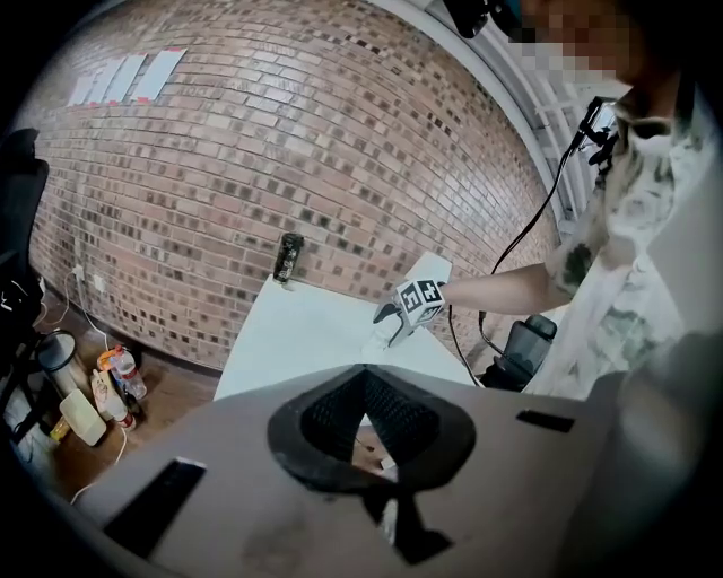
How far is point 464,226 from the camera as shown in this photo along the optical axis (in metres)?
0.919

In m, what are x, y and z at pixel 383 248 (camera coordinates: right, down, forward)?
(0.108, -0.184, 0.819)

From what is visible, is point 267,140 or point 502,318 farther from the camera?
point 502,318

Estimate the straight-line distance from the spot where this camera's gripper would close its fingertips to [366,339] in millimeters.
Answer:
460

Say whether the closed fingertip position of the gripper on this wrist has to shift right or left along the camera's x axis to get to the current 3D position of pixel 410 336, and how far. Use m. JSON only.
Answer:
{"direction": "right", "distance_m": 0.204}

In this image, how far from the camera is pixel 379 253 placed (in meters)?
0.821

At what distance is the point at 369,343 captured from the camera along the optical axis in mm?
464

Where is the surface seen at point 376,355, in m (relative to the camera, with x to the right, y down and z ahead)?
(0.042, 0.192, 0.454)

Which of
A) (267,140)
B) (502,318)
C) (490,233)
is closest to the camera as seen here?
(267,140)

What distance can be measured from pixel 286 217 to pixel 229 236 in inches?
9.98

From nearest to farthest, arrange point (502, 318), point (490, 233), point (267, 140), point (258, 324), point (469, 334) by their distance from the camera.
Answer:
point (258, 324), point (267, 140), point (490, 233), point (469, 334), point (502, 318)

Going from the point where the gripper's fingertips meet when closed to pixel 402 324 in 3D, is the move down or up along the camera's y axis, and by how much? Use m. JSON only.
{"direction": "down", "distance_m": 0.038}

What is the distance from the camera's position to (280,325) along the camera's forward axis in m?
0.425

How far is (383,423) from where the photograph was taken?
0.084m

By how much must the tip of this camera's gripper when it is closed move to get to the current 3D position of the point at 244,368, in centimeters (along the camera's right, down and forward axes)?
(-22.3, 9.9, 15.0)

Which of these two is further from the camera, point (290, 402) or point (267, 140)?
point (267, 140)

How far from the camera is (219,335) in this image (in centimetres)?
72.1

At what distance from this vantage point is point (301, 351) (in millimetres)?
373

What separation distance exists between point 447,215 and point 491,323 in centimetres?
136.2

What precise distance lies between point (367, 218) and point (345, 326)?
1.588ft

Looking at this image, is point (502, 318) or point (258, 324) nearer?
point (258, 324)

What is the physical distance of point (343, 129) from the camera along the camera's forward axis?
553 millimetres

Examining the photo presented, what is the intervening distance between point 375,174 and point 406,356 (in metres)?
0.747

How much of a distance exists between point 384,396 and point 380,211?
77.5 centimetres

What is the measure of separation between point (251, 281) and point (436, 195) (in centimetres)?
100.0

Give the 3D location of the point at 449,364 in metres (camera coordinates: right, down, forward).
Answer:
(0.352, 0.315, 0.608)

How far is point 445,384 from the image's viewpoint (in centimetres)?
8.1
